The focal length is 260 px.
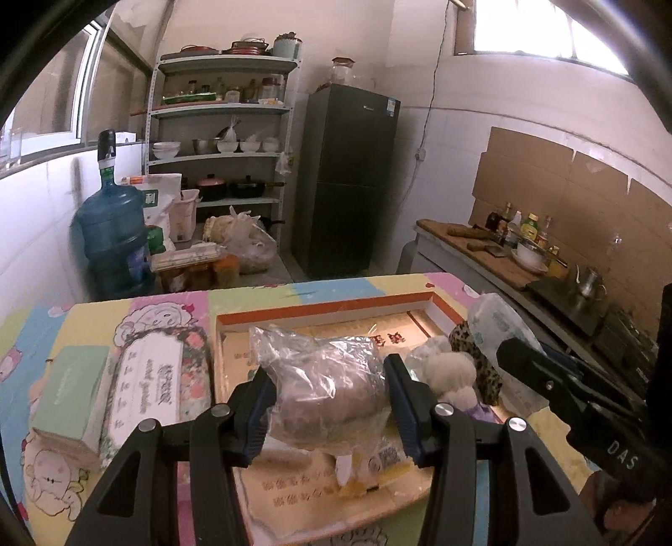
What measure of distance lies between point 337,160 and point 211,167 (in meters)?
0.952

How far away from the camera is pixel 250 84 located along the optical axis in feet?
4.736

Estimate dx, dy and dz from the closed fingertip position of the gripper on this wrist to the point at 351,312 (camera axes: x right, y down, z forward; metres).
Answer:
(0.023, -0.011, 0.195)

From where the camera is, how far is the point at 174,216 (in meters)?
1.035

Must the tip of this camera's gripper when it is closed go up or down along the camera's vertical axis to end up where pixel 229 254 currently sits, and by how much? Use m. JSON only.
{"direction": "up", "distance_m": 0.174}

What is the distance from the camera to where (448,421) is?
0.071 m

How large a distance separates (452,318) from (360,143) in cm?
164.3

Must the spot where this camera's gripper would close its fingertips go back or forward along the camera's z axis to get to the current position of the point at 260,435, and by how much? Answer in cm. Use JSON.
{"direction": "back", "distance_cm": 5.4}

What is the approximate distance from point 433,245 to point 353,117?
1079 mm

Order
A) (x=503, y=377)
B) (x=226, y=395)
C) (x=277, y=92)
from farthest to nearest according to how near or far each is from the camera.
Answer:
1. (x=277, y=92)
2. (x=226, y=395)
3. (x=503, y=377)

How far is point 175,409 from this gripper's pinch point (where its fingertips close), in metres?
0.110

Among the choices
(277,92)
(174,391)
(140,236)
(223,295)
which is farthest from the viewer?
(277,92)

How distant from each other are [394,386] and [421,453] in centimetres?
3.6

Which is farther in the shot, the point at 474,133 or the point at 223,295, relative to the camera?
the point at 474,133

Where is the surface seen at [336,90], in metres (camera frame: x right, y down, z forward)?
(0.018, -1.319, 1.300)

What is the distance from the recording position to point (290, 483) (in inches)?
6.00

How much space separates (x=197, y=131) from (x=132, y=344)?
1.989m

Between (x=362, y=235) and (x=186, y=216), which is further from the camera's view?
(x=362, y=235)

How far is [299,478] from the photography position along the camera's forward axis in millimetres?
158

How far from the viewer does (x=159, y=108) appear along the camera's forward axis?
3.397ft

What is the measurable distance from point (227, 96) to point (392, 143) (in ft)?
4.220

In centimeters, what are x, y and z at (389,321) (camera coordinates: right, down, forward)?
(7.6, 3.8, 34.2)

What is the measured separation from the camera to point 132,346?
166 millimetres

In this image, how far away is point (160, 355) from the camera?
0.541 feet

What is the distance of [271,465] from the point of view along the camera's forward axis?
0.534 feet

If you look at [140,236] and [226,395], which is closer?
[226,395]

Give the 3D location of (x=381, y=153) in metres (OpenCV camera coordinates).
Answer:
(0.350, -1.022, 1.658)
